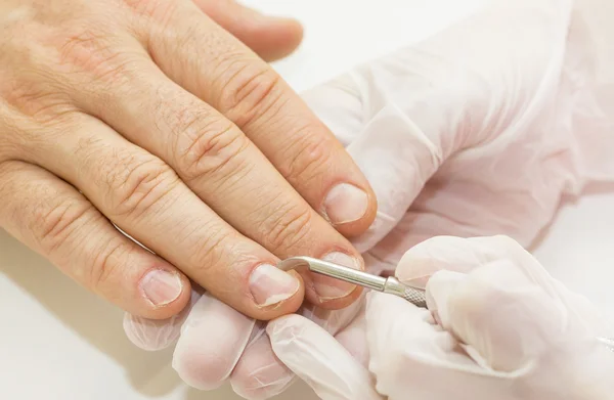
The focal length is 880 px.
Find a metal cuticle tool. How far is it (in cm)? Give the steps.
Position in the image: (356, 278)
Edges: (281, 261), (425, 297)
Span in the image = sqrt((425 - 281)^2 + (297 - 261)^2) = 148 px
True span ≈ 4.1 cm
Distance from the camera = focal length * true span / span in the image = 880 * 4.1 / 148 = 24.4 cm
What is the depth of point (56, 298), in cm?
30.2
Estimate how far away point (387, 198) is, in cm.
28.5
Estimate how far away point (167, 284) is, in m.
0.26
